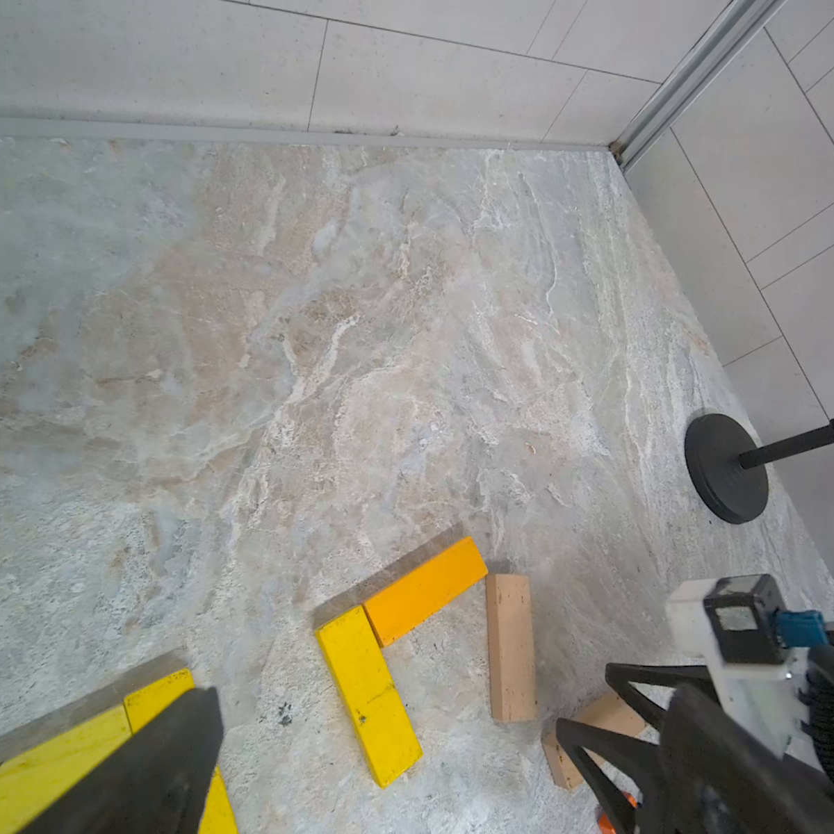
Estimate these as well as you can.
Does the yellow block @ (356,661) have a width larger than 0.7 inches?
Yes.
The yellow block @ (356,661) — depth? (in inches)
Around 11 inches.
